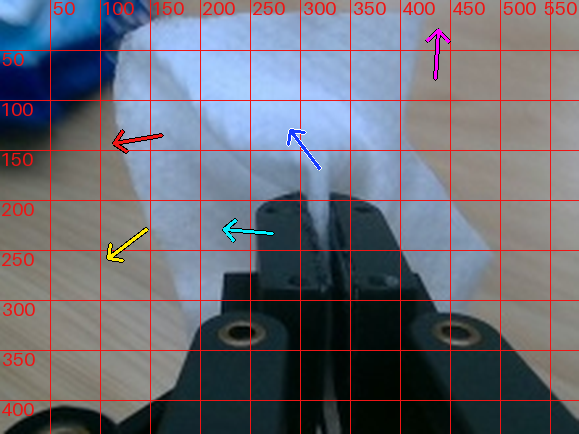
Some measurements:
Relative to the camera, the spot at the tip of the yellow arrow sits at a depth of 8.6 inches.
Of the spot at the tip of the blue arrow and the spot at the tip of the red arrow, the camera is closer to the spot at the tip of the blue arrow.
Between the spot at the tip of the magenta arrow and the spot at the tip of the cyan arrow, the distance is 8.5 inches.
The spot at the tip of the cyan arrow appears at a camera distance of 5.2 inches.
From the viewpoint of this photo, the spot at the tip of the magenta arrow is 11.8 inches away.
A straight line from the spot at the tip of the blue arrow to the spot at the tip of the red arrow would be 6.5 inches long.
